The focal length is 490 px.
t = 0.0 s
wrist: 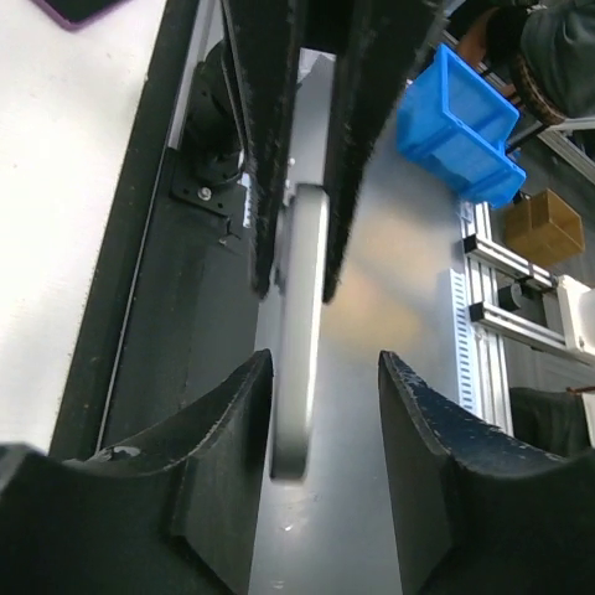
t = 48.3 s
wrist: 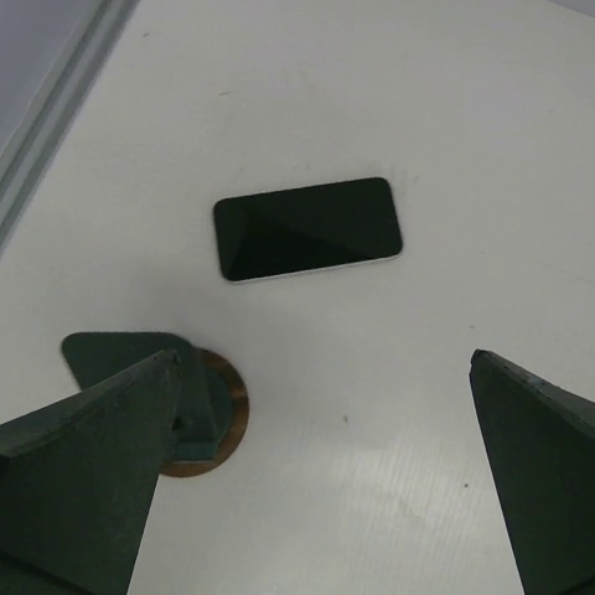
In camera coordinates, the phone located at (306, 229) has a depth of thirty-nine centimetres.
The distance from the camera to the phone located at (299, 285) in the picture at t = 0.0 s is eleven centimetres.
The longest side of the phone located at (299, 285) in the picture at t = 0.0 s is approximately seven centimetres.
